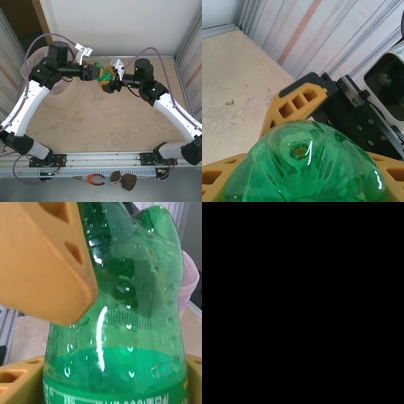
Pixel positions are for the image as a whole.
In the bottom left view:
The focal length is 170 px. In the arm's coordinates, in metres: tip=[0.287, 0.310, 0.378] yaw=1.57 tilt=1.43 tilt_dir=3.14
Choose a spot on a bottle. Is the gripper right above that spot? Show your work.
Bottle: pixel (121, 328)
Where the gripper would land: (117, 361)
Gap right in the picture ~ 0.001 m
Gap up in the picture ~ -0.011 m, ignoring height (the point only appears above the landing spot because of the viewpoint)
Picture right, in the arm's axes = (cos(yaw), sin(yaw)) = (cos(1.57), sin(1.57)) = (0.001, 1.000)
Picture up, in the arm's axes = (-sin(yaw), cos(yaw)) = (-1.000, 0.001)
Move = gap right * picture right + gap up * picture up = 0.001 * (0.001, 1.000) + (-0.011) * (-1.000, 0.001) = (0.011, 0.001) m
Target = tip + move = (0.287, 0.310) + (0.011, 0.001) = (0.298, 0.311) m
Length of the move = sqrt(0.011**2 + 0.001**2) = 0.011 m
Lined up (within 0.02 m)? 0.011 < 0.02, so yes
